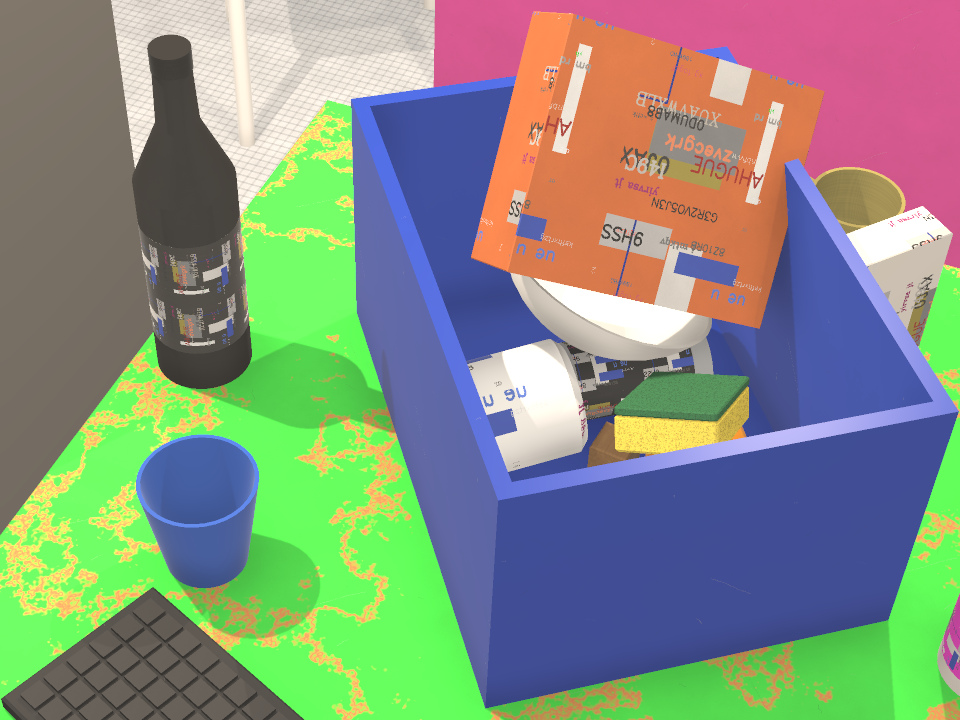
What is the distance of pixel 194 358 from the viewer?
134.8cm

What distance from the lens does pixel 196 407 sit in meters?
1.359

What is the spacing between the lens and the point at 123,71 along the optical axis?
3.164 metres

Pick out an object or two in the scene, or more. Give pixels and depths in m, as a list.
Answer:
- sponge (681,412): 1.148 m
- box (644,170): 1.201 m

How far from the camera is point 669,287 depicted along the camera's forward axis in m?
1.229

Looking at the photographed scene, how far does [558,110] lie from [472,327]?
306mm

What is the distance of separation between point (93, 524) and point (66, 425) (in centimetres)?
59.3

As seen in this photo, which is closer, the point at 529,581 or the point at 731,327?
the point at 529,581

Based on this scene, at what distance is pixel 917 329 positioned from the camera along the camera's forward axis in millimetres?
1337

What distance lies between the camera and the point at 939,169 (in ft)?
5.926

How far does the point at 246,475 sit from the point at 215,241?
179 mm

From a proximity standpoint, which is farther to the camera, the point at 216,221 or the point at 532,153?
the point at 216,221

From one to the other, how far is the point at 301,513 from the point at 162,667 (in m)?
0.173

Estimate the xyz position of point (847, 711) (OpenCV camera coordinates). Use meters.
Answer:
(0.252, 0.241, 1.181)

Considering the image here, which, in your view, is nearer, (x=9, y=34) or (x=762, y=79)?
(x=762, y=79)

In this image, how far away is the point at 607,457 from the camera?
1298mm

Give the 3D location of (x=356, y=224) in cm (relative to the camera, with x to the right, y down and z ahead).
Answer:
(-9.7, -10.7, 136.1)

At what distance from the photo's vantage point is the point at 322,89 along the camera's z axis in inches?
123.82
